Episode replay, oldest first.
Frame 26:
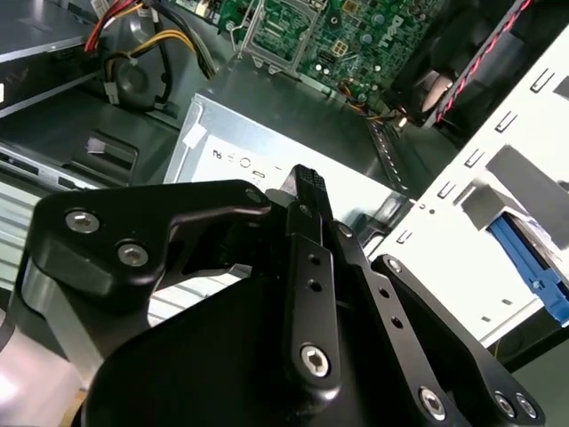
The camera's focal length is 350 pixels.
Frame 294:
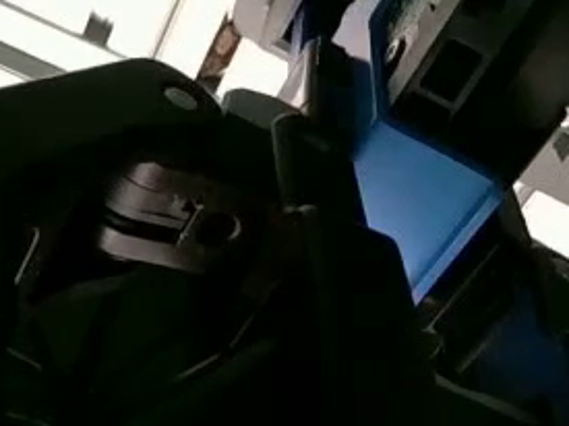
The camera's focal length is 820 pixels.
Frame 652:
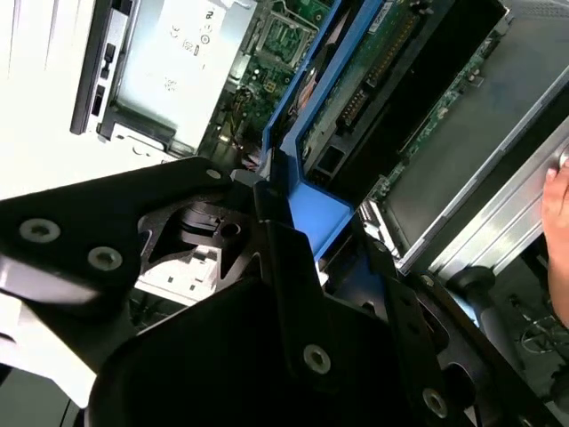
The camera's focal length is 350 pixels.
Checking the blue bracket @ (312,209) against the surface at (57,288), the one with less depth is the surface at (57,288).
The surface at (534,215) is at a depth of 0.534 m.
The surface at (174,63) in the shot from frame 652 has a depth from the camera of 0.276 m.
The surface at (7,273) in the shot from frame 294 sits 0.075 m from the camera.
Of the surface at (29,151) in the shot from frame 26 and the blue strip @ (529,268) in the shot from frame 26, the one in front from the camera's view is the surface at (29,151) in the shot from frame 26.
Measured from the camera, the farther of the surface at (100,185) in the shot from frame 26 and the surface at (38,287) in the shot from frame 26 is the surface at (100,185) in the shot from frame 26.
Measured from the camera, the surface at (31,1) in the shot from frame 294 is 0.271 m away.
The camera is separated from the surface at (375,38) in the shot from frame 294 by 0.146 m.
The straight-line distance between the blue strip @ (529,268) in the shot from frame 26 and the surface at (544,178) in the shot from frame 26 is 0.078 m.
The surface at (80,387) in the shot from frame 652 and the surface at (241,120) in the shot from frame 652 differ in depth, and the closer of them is the surface at (80,387) in the shot from frame 652.
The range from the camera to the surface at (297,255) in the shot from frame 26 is 0.091 m.
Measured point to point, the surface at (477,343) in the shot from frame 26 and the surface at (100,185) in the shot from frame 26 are 0.212 m apart.
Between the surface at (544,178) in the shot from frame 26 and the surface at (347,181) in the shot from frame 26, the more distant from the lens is the surface at (544,178) in the shot from frame 26.
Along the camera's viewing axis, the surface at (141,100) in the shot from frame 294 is 0.108 m out.
